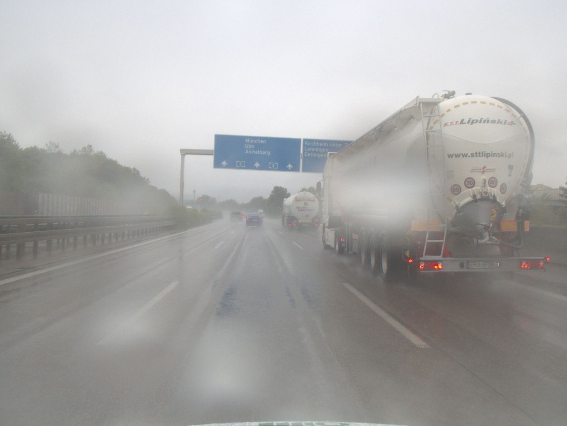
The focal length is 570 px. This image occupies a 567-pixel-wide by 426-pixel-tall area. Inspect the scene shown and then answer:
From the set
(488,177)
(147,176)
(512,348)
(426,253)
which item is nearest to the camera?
(512,348)

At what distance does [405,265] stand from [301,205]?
126 feet

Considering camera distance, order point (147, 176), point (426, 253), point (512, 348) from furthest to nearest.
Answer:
point (147, 176)
point (426, 253)
point (512, 348)

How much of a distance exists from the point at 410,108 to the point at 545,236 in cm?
319

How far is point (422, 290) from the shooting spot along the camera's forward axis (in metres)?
10.0

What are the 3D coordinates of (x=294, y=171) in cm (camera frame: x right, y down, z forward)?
(128, -455, 6602)

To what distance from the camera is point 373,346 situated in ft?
32.6

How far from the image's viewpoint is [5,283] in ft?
39.7

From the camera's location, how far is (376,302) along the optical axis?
32.4ft

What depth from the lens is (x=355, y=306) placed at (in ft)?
32.5

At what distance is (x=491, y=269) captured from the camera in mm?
9739

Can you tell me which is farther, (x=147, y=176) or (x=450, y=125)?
(x=147, y=176)

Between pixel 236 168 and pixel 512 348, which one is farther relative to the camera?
pixel 236 168

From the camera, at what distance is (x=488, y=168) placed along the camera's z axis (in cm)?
968

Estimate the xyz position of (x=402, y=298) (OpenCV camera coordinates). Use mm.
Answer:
(2036, 1399, 9863)

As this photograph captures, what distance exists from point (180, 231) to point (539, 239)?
57.1 m

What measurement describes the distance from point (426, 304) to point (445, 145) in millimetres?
2638

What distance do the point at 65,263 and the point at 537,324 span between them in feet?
40.3

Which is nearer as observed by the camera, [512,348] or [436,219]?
[512,348]

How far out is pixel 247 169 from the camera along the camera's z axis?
215 ft

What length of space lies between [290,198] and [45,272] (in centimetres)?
3498

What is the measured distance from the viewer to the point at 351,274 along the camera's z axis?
10.0m

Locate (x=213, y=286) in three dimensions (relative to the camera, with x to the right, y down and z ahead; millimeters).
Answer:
(-8044, 8011, 65373)
